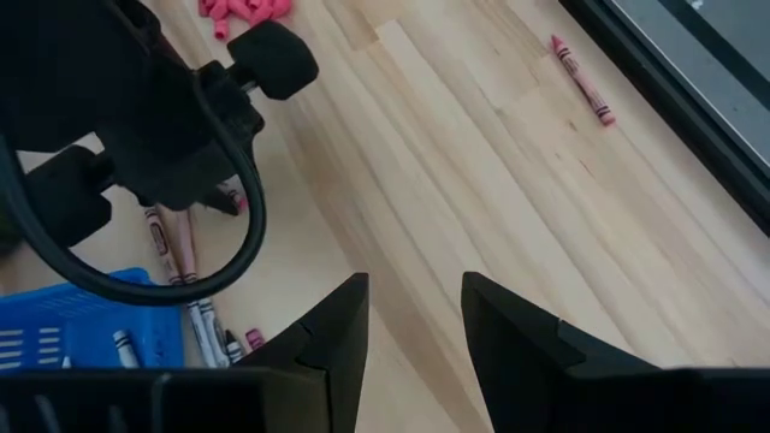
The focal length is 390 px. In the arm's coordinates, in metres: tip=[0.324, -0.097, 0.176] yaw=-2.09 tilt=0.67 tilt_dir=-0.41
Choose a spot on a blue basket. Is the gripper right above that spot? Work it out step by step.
Blue basket: pixel (60, 322)
Spot straight below the gripper: (416, 322)
Gap right in the picture ≈ -0.260 m
Gap up in the picture ≈ -0.002 m
Picture right, in the arm's axes = (cos(yaw), sin(yaw)) = (cos(-2.09), sin(-2.09)) = (-0.496, -0.868)
Picture up, in the arm's axes = (-sin(yaw), cos(yaw)) = (0.868, -0.496)
Move = gap right · picture right + gap up · picture up = -0.260 · (-0.496, -0.868) + (-0.002) · (0.868, -0.496) = (0.127, 0.227) m
Target = tip + move = (0.324, -0.097) + (0.127, 0.227) = (0.451, 0.130) m
Length of the move = √(0.127² + 0.227²) = 0.260 m
Lined up (within 0.02 m)? 0.260 ≥ 0.02, so no
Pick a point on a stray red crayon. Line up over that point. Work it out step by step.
Stray red crayon: pixel (599, 107)
Spot straight below the gripper: (416, 322)
Gap right in the picture ≈ 0.152 m
Gap up in the picture ≈ 0.167 m
Picture right, in the arm's axes = (cos(yaw), sin(yaw)) = (cos(-2.09), sin(-2.09)) = (-0.496, -0.868)
Picture up, in the arm's axes = (-sin(yaw), cos(yaw)) = (0.868, -0.496)
Move = gap right · picture right + gap up · picture up = 0.152 · (-0.496, -0.868) + 0.167 · (0.868, -0.496) = (0.070, -0.215) m
Target = tip + move = (0.324, -0.097) + (0.070, -0.215) = (0.394, -0.312) m
Length of the move = √(0.070² + (-0.215)²) = 0.226 m
Lined up already (within 0.02 m)? 0.226 ≥ 0.02, so no
